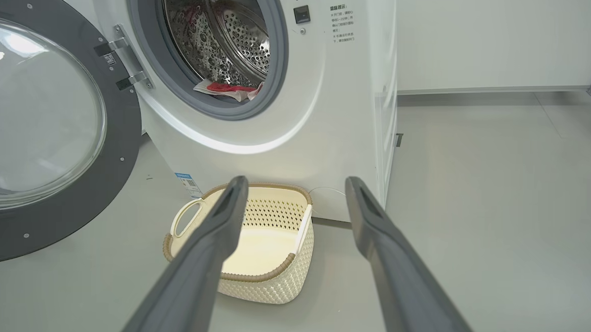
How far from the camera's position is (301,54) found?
0.405 meters

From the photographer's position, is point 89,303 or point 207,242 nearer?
point 207,242

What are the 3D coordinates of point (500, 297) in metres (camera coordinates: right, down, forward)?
(0.324, 0.209, 0.379)

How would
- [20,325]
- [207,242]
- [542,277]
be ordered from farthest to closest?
[20,325], [542,277], [207,242]

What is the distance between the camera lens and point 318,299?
450 mm

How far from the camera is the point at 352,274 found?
47.8 centimetres

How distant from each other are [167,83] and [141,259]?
0.469m

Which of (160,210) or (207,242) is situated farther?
(160,210)

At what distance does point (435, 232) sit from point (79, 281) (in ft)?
2.948

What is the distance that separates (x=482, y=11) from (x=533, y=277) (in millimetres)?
752

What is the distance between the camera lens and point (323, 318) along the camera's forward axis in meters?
0.417

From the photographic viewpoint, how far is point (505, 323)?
1.144 ft

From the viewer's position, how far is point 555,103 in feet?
2.612

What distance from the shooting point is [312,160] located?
502mm

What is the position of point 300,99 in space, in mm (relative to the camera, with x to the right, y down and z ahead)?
(8, -118, 449)

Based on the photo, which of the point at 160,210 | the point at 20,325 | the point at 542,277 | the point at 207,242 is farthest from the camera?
the point at 160,210

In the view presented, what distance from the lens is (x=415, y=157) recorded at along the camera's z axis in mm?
738

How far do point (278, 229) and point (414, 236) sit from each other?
1.011 ft

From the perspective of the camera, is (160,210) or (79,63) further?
(160,210)

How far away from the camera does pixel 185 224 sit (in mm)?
665

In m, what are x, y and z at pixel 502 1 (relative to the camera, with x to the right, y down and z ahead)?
(0.594, -0.474, 0.724)

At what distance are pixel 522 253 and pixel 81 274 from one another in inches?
40.67

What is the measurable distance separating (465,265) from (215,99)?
0.597 metres
